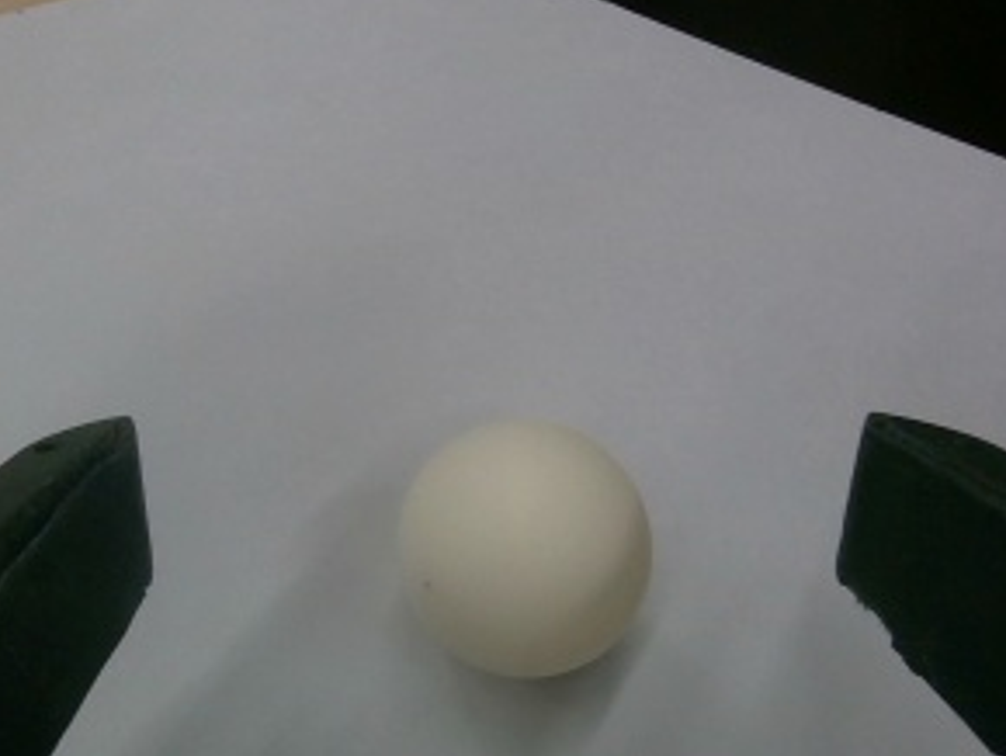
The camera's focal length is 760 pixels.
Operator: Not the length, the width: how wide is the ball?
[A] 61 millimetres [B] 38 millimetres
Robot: B
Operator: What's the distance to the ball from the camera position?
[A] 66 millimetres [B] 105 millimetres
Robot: B
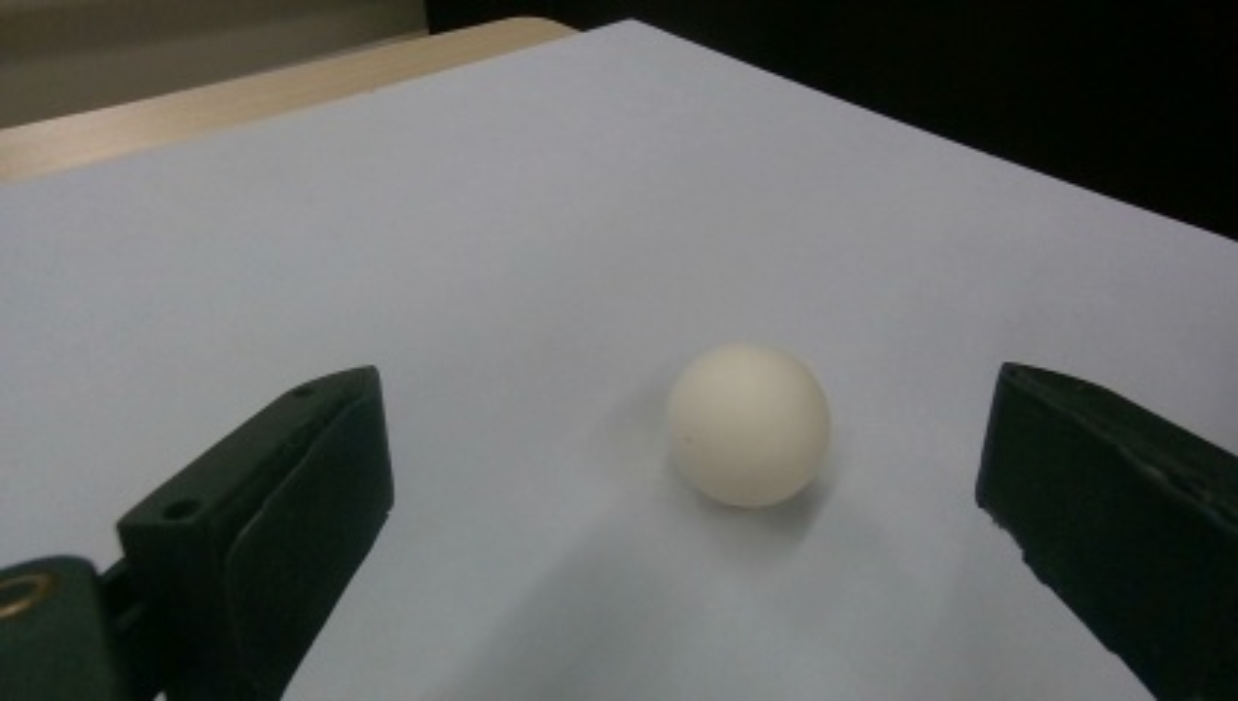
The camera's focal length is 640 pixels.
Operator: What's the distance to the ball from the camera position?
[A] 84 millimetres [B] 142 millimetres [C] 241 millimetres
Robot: B
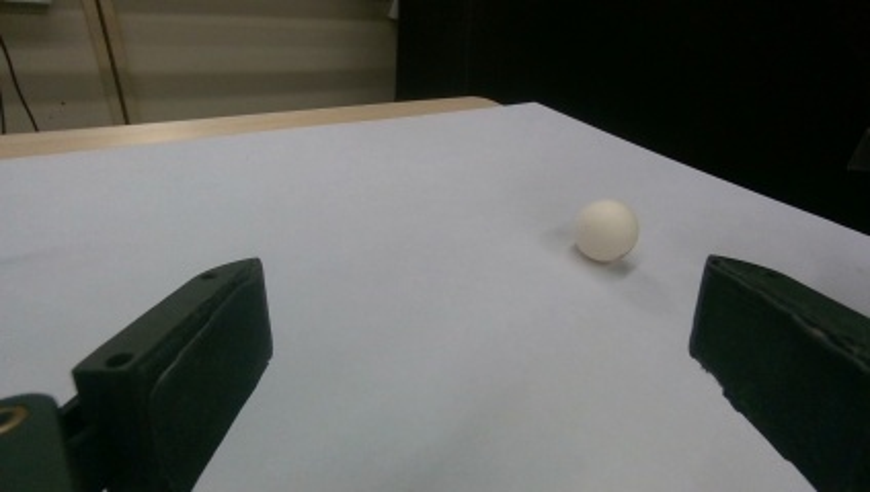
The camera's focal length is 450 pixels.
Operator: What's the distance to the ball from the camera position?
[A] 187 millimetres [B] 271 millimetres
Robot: B
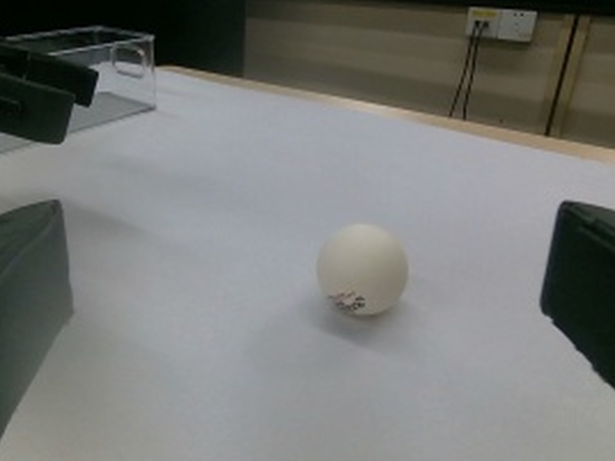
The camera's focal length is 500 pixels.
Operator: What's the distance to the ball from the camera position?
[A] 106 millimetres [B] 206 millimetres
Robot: B
